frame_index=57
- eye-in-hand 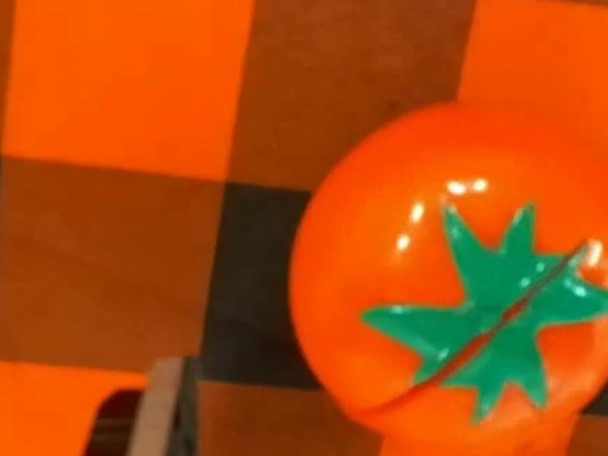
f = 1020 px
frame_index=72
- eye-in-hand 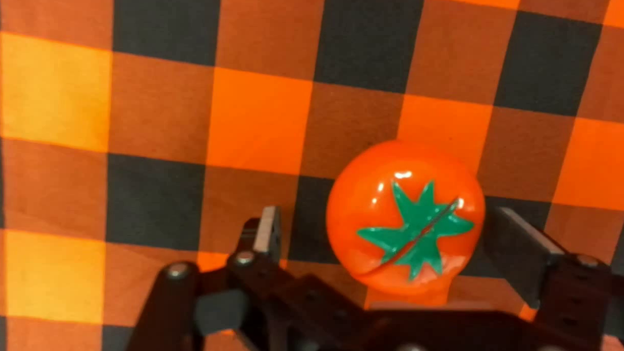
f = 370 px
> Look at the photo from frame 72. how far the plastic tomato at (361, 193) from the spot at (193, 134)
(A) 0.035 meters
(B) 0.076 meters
(B)
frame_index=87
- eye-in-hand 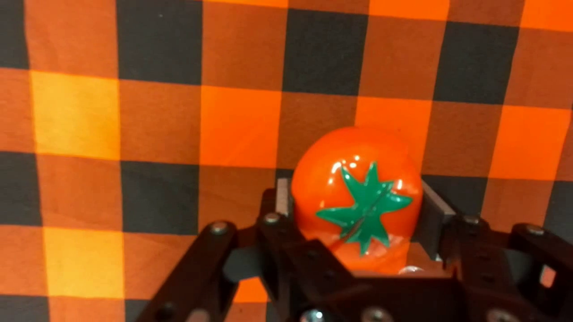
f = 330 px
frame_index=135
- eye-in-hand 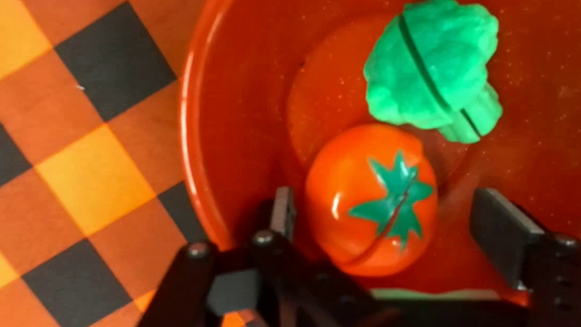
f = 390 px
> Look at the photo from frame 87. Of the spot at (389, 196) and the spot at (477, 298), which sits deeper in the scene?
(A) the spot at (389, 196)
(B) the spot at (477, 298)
(A)
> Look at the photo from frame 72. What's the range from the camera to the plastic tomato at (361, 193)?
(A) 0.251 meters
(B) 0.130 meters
(B)
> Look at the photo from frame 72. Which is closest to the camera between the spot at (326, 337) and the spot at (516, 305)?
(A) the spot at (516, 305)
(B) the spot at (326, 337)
(B)
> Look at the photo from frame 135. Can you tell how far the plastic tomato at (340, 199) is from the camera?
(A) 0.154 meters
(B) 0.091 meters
(A)
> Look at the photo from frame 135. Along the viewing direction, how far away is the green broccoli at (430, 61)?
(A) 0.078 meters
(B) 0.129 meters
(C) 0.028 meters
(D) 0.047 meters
(B)
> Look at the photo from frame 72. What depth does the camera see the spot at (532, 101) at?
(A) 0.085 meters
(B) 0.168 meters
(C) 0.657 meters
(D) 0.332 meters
(B)
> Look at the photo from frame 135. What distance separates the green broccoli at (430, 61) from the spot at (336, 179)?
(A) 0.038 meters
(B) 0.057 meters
(B)
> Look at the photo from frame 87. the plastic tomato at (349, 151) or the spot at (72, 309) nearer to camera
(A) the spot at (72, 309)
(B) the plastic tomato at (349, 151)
(B)
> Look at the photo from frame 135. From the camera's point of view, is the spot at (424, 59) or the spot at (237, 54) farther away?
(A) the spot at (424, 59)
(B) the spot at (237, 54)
(B)
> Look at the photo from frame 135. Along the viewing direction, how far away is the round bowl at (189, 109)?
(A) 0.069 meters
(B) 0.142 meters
(B)
